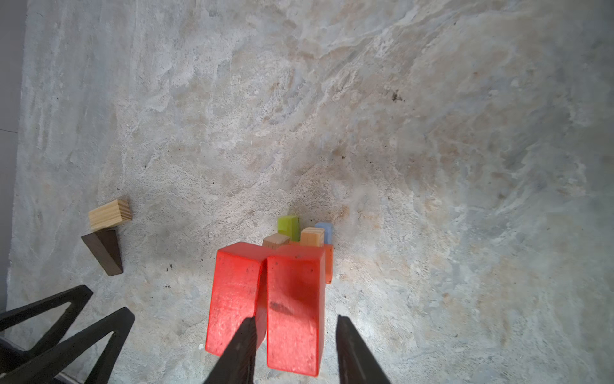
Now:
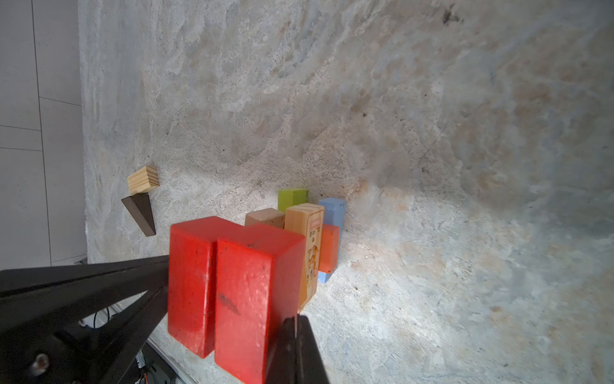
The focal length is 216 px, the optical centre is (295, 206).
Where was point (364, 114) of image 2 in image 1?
[342, 157]
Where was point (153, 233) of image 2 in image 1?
[120, 272]
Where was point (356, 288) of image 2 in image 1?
[345, 296]
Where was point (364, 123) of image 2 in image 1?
[343, 163]
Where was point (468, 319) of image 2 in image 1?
[429, 306]
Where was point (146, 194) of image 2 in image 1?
[112, 229]
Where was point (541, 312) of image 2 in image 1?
[471, 291]
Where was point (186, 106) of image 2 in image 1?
[170, 141]
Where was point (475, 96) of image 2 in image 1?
[417, 149]
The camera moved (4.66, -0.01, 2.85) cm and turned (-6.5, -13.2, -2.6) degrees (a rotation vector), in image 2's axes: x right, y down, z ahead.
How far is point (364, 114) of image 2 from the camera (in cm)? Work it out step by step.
Match in image 1: (342, 157)
Lens distortion: small
Without the rotation = (342, 157) rotated by (6.5, 13.2, 2.6) degrees = (404, 129)
Parallax in x = 404 - 364 = 40 px
Pixels from centre = 404 - 295 = 109 px
Depth = (focal length × move right - pixels from centre × move ahead) / parallax = (216 × 4.66 - 109 × 2.85) / 40 = (1006.56 - 310.65) / 40 = 695.91 / 40 = 17.4 cm
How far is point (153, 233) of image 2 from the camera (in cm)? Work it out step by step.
Match in image 1: (120, 272)
Lens distortion: small
Without the rotation = (120, 272) rotated by (6.5, 13.2, 2.6) degrees = (192, 233)
Parallax in x = 192 - 153 = 39 px
Pixels from centre = 192 - 295 = -103 px
Depth = (focal length × move right - pixels from centre × move ahead) / parallax = (216 × 4.66 - (-103) × 2.85) / 39 = (1006.56 - (-293.55)) / 39 = 1300.11 / 39 = 33.3 cm
